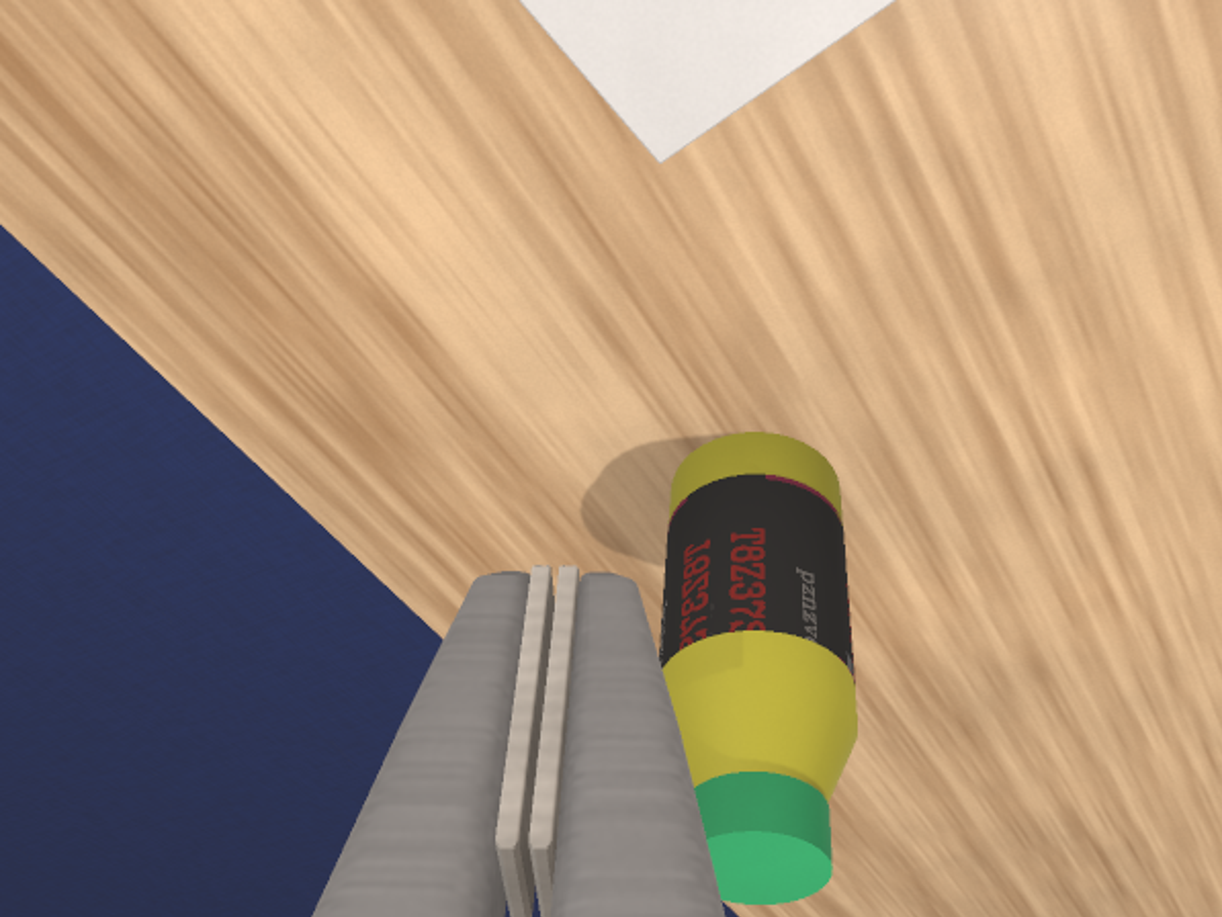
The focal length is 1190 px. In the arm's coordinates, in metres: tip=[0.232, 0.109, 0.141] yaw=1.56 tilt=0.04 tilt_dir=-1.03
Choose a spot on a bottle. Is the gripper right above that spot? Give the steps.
Bottle: pixel (760, 658)
Going straight down, the gripper lands at: (644, 32)
Offset right in the image ≈ 0.022 m
Offset up in the image ≈ -0.124 m
Image right, in the arm's axes = (cos(yaw), sin(yaw)) = (cos(1.56), sin(1.56)) = (0.011, 1.000)
Image up, in the arm's axes = (-sin(yaw), cos(yaw)) = (-1.000, 0.011)
Move = offset right × image right + offset up × image up = 0.022 × (0.011, 1.000) + (-0.124) × (-1.000, 0.011) = (0.124, 0.021) m
Target = tip + move = (0.232, 0.109) + (0.124, 0.021) = (0.356, 0.130) m
Distance to move = √(0.124² + 0.021²) = 0.126 m
Lined up (within 0.02 m)? 0.126 ≥ 0.02, so no
